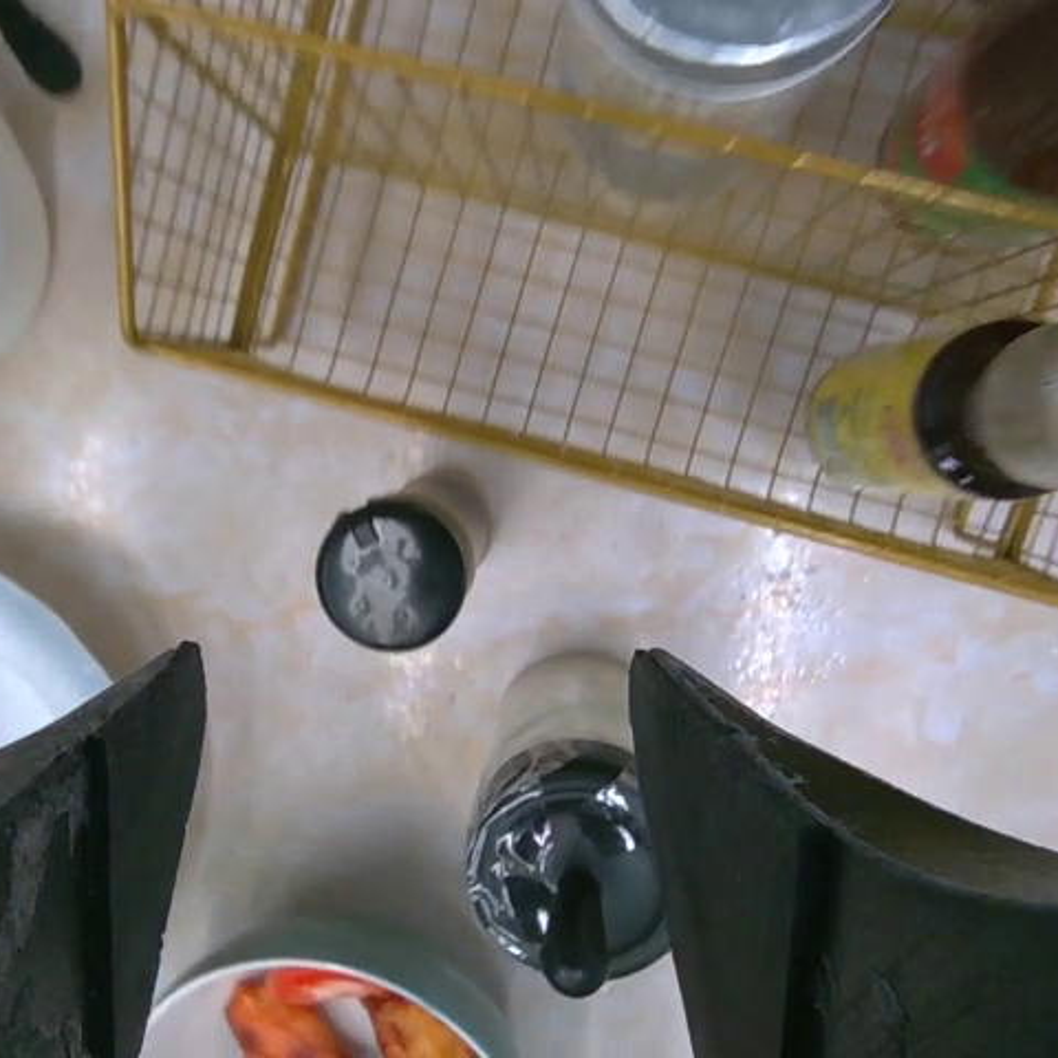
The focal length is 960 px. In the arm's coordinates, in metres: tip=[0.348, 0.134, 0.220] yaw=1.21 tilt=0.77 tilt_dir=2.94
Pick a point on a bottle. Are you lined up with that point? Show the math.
Bottle: at (1015, 408)
Spot straight below the gripper: (509, 530)
Offset right in the image: about 0.098 m
Offset up in the image: about 0.040 m
Image right, in the arm's axes = (cos(yaw), sin(yaw)) = (cos(1.21), sin(1.21)) = (0.353, 0.936)
Image up, in the arm's axes = (-sin(yaw), cos(yaw)) = (-0.936, 0.353)
Move = offset right * image right + offset up * image up = 0.098 * (0.353, 0.936) + 0.040 * (-0.936, 0.353) = (-0.003, 0.106) m
New position = tip + move = (0.348, 0.134) + (-0.003, 0.106) = (0.345, 0.240) m
Distance to move = sqrt((-0.003)^2 + 0.106^2) = 0.106 m
Lined up (within 0.02 m)? 0.106 >= 0.02, so no
